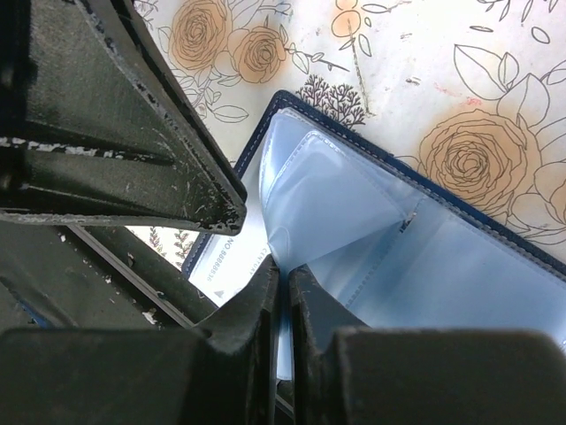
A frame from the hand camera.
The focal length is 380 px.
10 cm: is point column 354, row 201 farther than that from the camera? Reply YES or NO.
YES
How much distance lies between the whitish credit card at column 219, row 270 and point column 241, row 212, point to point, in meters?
That's roughly 0.061 m.
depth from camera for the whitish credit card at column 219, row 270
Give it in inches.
It's about 7.4 in away.
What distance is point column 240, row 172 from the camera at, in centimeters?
Looks like 18.3 cm.
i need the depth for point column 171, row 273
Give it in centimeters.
Somewhere near 20.8 cm.
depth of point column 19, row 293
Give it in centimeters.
26.6 cm, roughly.
